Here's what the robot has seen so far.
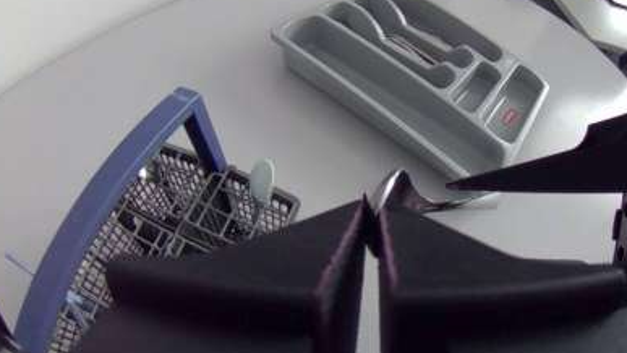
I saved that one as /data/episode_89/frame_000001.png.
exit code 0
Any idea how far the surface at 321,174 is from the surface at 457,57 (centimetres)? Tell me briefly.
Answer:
29.2 centimetres
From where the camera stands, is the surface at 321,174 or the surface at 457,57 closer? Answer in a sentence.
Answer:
The nearer one is the surface at 321,174.
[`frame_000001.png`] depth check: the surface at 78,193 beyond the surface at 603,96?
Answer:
no
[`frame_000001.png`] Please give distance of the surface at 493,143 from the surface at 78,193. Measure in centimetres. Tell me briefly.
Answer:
Estimated: 52.0 centimetres.
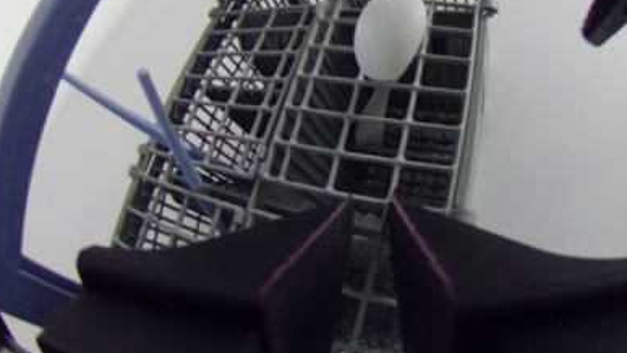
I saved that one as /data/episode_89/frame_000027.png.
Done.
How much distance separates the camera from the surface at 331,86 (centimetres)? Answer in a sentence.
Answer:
I'd say 15.3 centimetres.
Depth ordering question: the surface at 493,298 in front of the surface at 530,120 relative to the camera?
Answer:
yes
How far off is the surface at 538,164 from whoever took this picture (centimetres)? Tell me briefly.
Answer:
Somewhere near 20.6 centimetres.
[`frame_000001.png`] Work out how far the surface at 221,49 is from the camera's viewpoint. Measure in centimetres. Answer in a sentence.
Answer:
I'd say 53.3 centimetres.
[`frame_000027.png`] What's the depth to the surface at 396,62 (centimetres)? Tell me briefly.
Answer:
Around 12.7 centimetres.
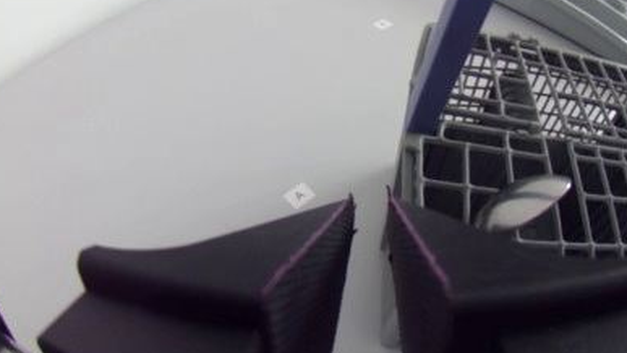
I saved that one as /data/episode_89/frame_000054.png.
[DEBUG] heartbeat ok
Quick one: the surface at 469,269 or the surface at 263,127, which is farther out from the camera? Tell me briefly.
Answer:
the surface at 263,127
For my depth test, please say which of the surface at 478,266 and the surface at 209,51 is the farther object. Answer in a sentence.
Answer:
My answer is the surface at 209,51.
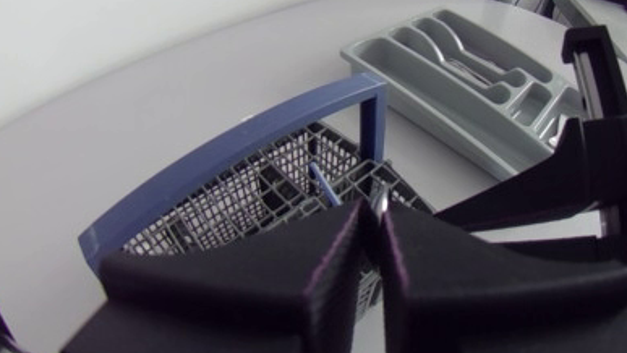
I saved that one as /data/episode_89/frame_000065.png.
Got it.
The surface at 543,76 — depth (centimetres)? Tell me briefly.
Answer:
Approximately 52.8 centimetres.
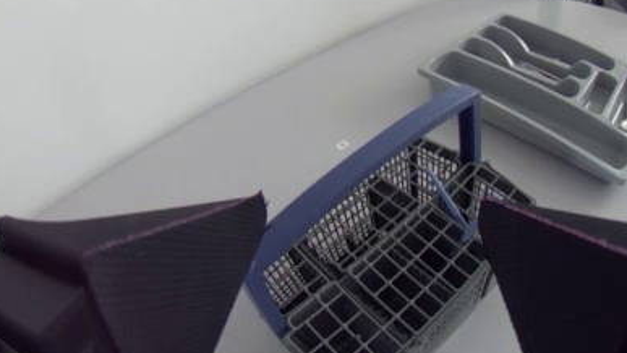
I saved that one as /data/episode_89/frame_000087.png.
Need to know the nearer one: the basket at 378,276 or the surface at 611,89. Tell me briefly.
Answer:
Closer: the basket at 378,276
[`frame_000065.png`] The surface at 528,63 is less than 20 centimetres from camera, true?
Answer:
no
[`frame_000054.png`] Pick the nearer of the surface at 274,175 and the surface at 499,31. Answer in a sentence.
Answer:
I'd say the surface at 274,175.
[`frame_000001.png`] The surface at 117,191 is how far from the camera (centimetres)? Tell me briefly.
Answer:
Roughly 15.7 centimetres.
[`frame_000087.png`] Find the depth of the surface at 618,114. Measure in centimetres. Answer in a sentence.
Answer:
I'd say 43.1 centimetres.
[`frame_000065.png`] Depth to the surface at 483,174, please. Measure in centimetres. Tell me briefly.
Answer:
44.1 centimetres, roughly.
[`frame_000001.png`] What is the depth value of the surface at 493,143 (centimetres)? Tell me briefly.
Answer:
Roughly 42.1 centimetres.
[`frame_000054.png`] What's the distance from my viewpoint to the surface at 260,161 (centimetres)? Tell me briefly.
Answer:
Roughly 27.9 centimetres from the viewpoint.
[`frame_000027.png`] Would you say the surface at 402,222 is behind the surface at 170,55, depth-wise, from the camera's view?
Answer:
no
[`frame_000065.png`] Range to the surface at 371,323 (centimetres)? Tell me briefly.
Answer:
About 33.2 centimetres.
